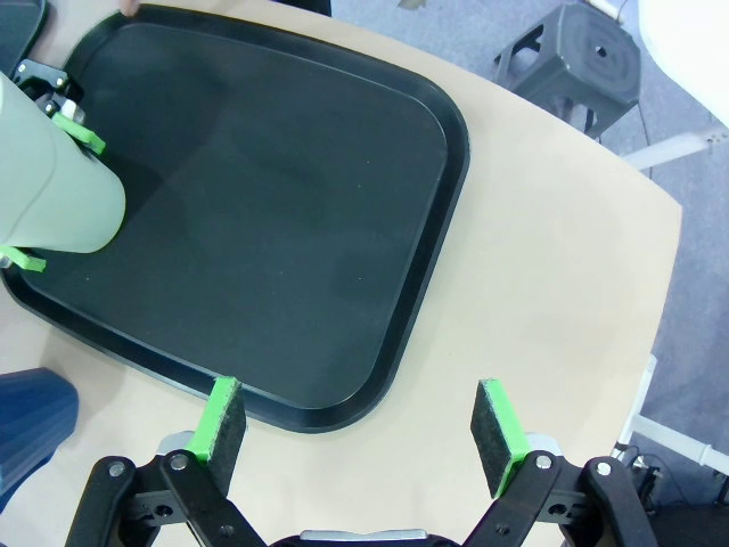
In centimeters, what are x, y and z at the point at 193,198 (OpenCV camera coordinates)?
(-12.2, -6.1, 27.1)

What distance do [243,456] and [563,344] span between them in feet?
0.870

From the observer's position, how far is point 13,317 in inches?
10.18

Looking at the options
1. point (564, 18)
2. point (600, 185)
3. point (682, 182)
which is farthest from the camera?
point (682, 182)

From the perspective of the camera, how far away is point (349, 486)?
29.0cm

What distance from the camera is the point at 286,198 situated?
278mm

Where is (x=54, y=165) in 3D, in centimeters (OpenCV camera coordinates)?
(-15.5, -5.9, 15.7)

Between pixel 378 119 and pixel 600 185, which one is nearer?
pixel 378 119

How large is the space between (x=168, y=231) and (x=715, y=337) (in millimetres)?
1891

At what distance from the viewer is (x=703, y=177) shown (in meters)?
1.229

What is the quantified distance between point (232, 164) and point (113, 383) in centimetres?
19.0

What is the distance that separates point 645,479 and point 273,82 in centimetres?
177.4

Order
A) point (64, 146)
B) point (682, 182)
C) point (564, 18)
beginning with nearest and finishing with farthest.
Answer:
point (64, 146), point (564, 18), point (682, 182)

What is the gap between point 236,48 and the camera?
270mm

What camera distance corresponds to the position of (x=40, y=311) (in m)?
0.250

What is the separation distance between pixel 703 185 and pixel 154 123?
1830 mm

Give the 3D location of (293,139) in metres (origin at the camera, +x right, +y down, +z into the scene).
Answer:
(-0.051, -0.102, 0.277)

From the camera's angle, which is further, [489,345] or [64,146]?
[489,345]

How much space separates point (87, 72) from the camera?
257 mm

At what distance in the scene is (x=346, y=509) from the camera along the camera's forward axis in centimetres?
29.1

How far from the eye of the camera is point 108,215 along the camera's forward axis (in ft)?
0.796

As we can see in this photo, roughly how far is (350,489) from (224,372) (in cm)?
13.1
